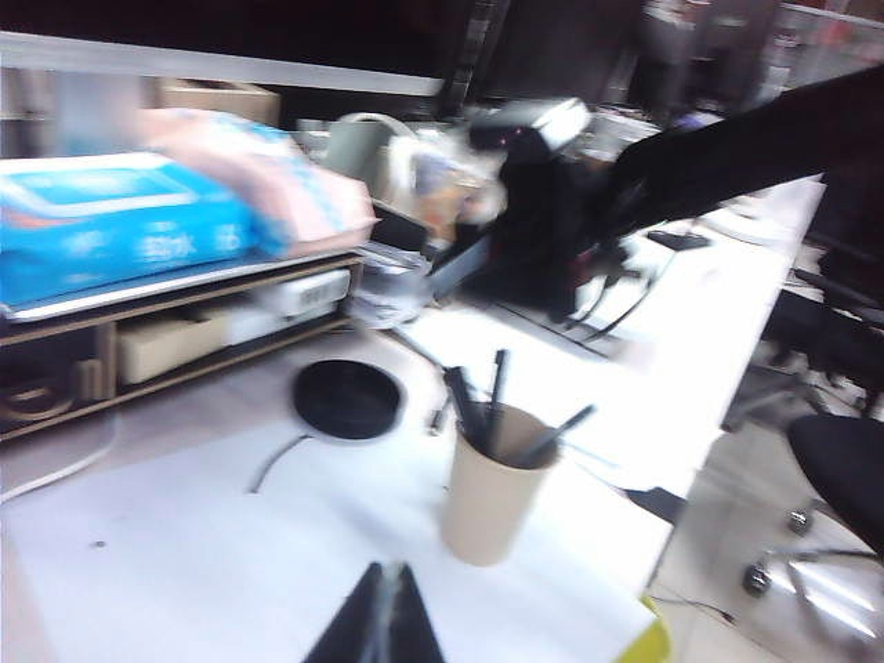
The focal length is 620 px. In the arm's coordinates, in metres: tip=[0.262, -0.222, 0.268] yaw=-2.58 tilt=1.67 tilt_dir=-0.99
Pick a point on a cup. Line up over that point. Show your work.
Cup: pixel (492, 493)
Going straight down, the gripper lands: below the picture
Offset right in the picture ≈ 0.066 m
Offset up in the picture ≈ 0.249 m
Picture right, in the arm's axes = (cos(yaw), sin(yaw)) = (cos(-2.58), sin(-2.58)) = (-0.846, -0.533)
Picture up, in the arm's axes = (-sin(yaw), cos(yaw)) = (0.533, -0.846)
Move = offset right × picture right + offset up × picture up = 0.066 × (-0.846, -0.533) + 0.249 × (0.533, -0.846) = (0.077, -0.246) m
New position = tip + move = (0.262, -0.222) + (0.077, -0.246) = (0.339, -0.468) m
Distance to move = √(0.077² + (-0.246)²) = 0.258 m
Lined up already (within 0.02 m)? 0.258 ≥ 0.02, so no
